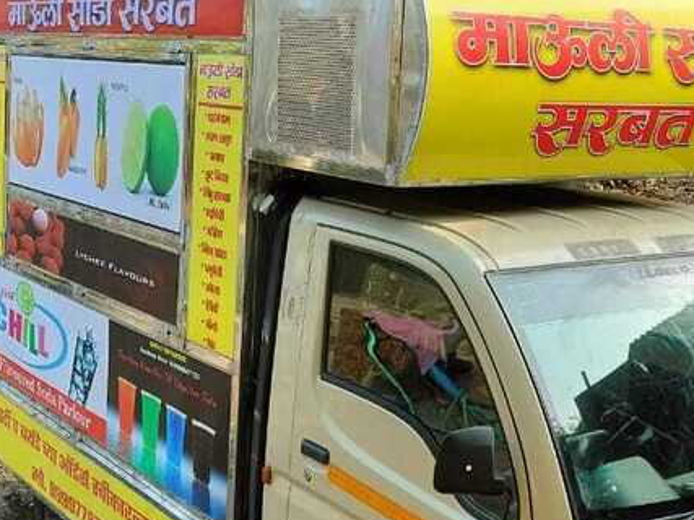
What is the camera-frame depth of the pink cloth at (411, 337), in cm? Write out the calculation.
Edge pixels: (365, 316), (456, 339)
Actual size across the line of sight ≈ 27.5 cm
Size in the image = √((456 − 365)² + (339 − 316)²) = 94 px
Focal length ≈ 1060 px
Distance from the camera = focal length × actual size / size in the image = 1060 × 27.5 / 94 = 310.1 cm
